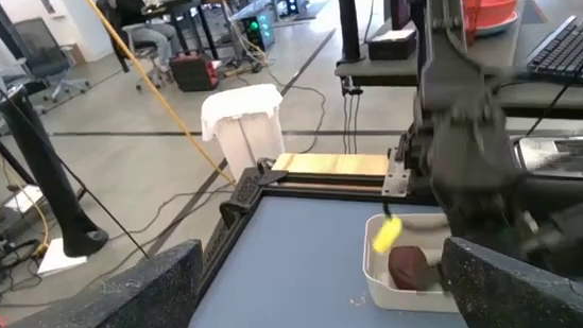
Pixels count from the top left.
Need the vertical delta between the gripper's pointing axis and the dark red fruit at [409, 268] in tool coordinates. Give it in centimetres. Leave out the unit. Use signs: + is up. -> -23.0
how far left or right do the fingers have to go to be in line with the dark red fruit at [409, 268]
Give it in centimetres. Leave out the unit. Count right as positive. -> +15.4
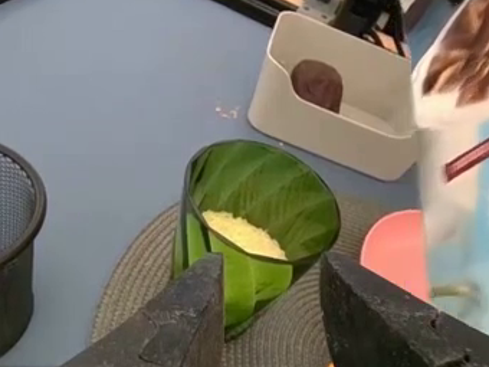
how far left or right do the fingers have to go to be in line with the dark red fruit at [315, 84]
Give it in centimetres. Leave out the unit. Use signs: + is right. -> +7.6
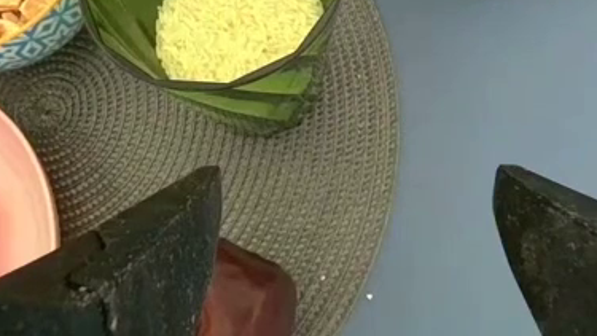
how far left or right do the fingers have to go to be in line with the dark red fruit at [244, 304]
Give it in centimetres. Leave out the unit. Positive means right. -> -3.1
